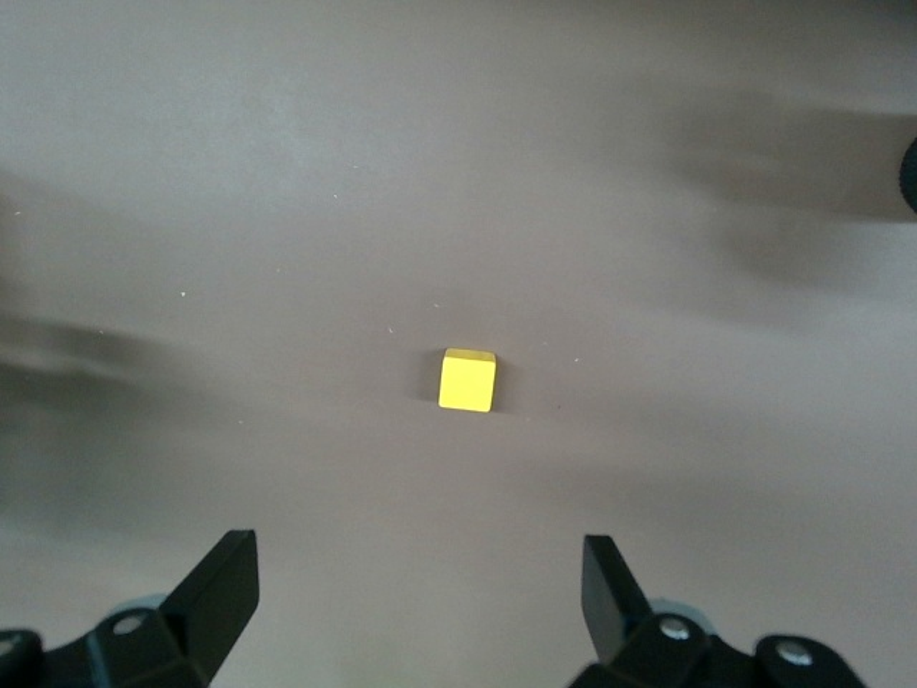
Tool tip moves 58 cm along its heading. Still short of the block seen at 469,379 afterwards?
no
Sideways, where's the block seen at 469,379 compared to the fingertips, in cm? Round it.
Looks like 2 cm right.
